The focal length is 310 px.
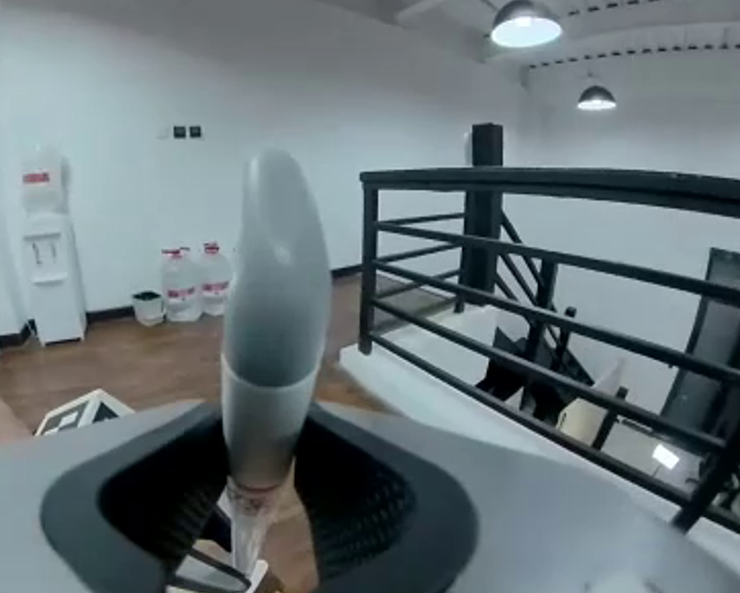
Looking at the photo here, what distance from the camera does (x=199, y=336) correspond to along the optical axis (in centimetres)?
177.8

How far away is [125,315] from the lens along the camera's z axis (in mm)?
1834

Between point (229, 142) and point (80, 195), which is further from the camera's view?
point (229, 142)

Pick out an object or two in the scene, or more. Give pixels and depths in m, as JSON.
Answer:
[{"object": "grey rounded cap", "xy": [274, 256], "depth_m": 0.061}]

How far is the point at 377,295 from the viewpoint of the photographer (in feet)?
5.046

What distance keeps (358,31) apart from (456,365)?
299.4 centimetres

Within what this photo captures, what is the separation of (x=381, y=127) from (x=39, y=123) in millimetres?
2969

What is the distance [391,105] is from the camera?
290.1 cm

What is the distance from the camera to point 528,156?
17.042ft

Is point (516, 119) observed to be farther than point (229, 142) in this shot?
Yes

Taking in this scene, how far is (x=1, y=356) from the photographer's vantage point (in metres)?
1.037

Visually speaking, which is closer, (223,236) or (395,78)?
(223,236)

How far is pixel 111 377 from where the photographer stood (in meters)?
1.233

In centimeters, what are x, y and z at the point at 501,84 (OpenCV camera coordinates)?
(225.2, -310.9, 423.3)

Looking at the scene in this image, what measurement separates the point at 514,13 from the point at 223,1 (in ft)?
6.899

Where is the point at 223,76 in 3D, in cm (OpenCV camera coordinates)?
(-99.8, -164.7, 175.7)

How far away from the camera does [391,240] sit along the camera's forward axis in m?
3.437

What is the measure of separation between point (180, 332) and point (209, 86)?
182.6cm
